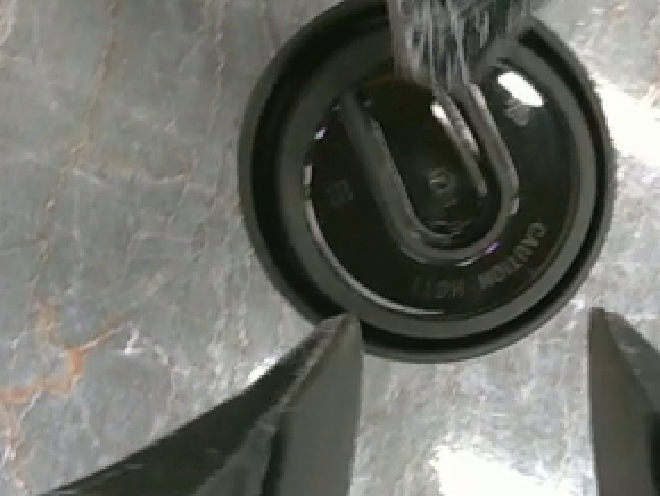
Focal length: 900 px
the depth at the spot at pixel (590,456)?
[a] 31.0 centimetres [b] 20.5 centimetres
[a]
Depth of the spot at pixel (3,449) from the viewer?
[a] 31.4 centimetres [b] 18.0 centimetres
[a]
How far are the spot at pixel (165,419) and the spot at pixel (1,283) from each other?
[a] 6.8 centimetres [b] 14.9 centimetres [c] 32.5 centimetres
[a]
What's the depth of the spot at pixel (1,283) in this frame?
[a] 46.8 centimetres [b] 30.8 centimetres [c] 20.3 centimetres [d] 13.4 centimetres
[b]
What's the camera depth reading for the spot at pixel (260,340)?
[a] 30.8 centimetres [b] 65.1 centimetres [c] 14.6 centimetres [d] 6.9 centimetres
[a]
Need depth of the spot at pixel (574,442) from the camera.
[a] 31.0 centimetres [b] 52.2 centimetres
[a]
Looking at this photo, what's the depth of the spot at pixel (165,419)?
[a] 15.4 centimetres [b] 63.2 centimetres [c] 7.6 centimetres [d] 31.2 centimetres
[d]
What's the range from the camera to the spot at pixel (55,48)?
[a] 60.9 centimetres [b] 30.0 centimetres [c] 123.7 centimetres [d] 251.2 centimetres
[b]
